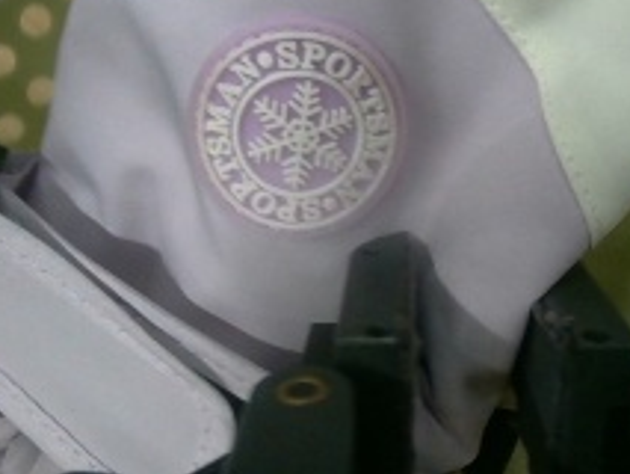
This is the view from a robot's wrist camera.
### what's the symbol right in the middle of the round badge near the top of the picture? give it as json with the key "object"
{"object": "snowflake"}

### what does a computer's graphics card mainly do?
it does the calculations needed to draw images and video on the screen.

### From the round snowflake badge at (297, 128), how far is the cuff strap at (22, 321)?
As the crow flies, the round snowflake badge at (297, 128) to the cuff strap at (22, 321) is 4.6cm.

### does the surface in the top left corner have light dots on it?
yes, there are light dots on the olive green surface there.

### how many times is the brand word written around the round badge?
two times

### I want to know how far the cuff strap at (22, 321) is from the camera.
The cuff strap at (22, 321) sits 9.2cm from the camera.

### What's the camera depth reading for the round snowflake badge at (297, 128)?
The estimated depth of the round snowflake badge at (297, 128) from the camera is 8.9cm.

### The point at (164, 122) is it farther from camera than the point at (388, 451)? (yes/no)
yes

